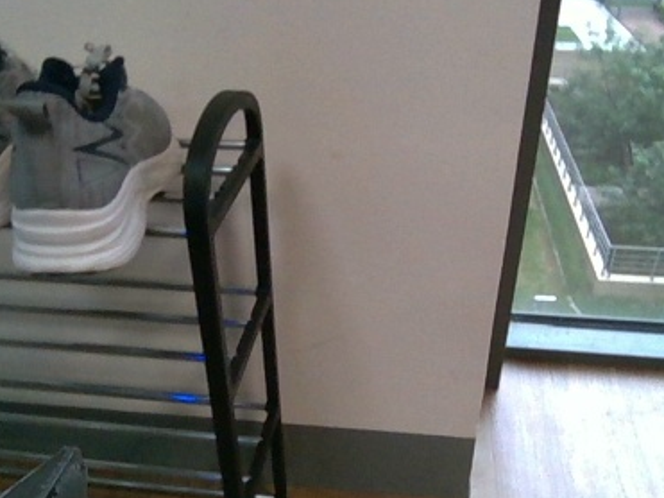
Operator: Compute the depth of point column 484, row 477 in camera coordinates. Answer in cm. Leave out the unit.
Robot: 100.3
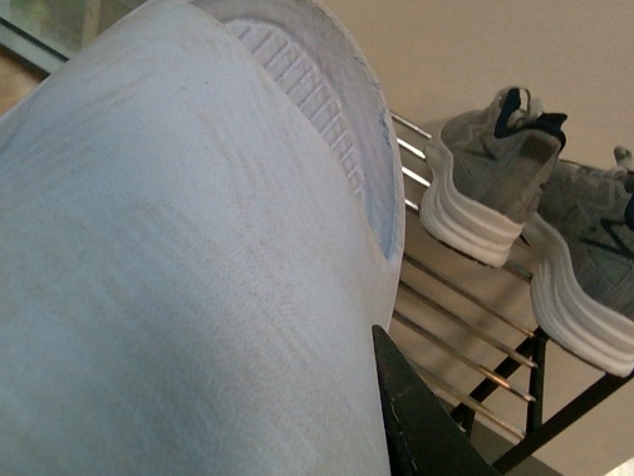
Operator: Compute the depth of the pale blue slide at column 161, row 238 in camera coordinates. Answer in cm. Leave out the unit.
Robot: 6.3
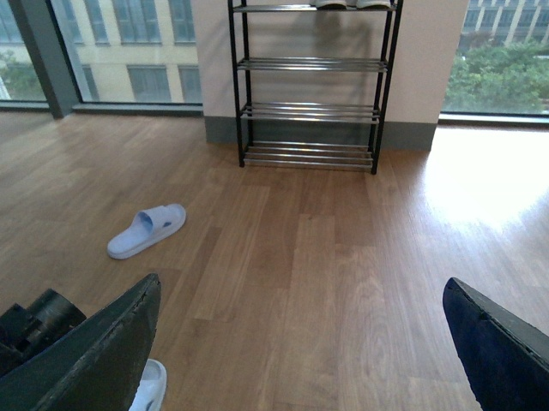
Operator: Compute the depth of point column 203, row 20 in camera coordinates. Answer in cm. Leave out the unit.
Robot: 121.9
